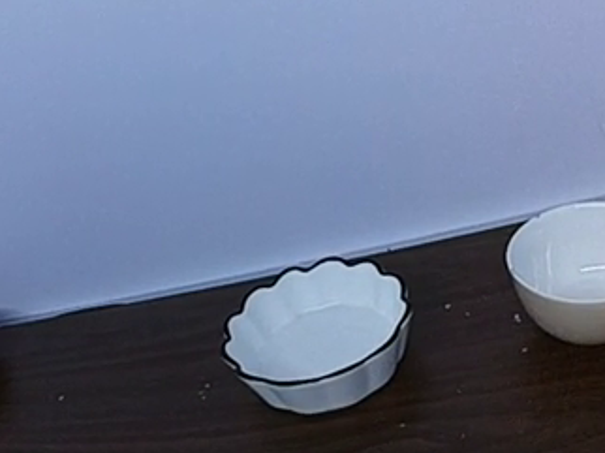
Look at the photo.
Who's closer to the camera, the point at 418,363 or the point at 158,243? I'd say the point at 418,363.
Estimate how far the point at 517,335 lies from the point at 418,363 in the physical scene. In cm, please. Roughly 7.6 cm.
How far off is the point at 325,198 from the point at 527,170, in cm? Roughly 19.4 cm.
